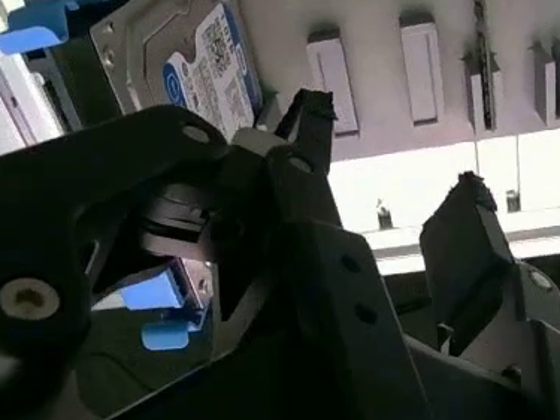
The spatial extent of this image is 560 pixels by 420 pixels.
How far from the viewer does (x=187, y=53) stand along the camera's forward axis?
22.2 cm

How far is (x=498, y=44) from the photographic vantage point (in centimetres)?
29.0

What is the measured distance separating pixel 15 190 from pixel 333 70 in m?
0.241

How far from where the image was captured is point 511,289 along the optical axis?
0.113 m

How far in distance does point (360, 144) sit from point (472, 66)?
0.076 m

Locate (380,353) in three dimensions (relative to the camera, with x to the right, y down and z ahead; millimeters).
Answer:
(13, 18, 74)

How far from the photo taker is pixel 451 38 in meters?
0.292

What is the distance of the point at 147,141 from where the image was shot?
99 millimetres

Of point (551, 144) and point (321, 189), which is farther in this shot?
point (551, 144)

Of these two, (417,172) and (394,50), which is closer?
(394,50)

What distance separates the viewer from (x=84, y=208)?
0.269ft

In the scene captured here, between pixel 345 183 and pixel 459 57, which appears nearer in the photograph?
pixel 459 57

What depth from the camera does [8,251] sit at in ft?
0.233

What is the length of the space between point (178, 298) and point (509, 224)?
0.235 meters

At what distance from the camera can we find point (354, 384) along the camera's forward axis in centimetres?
6.8

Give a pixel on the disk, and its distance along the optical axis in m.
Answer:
[173, 51], 0.210 m

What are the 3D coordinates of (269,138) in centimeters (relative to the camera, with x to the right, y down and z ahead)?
(-0.2, -1.5, 12.5)

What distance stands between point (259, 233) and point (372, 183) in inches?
10.14
